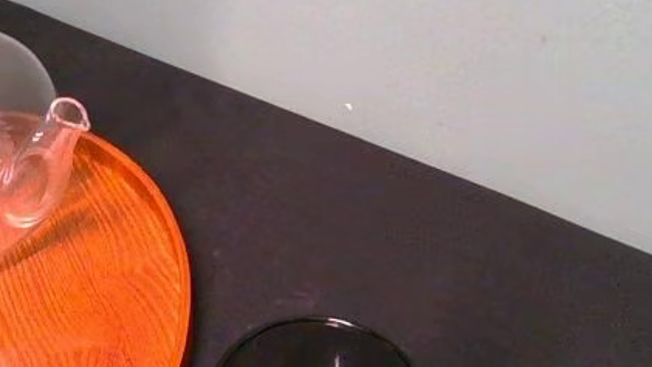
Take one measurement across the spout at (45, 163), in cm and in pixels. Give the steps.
Real size: about 2.4 cm
Endpoints: (22, 147), (69, 180)
Apparent size = sqrt((69 - 22)^2 + (180 - 147)^2) = 57 px
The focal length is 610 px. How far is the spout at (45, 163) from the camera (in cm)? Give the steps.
Depth = focal length * real size / apparent size = 610 * 2.4 / 57 = 25.7 cm
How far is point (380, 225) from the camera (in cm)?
32.4
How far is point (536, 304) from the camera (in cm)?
28.5
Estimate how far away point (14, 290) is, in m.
0.273
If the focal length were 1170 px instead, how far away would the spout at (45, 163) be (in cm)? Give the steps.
Depth = focal length * real size / apparent size = 1170 * 2.4 / 57 = 49.3 cm
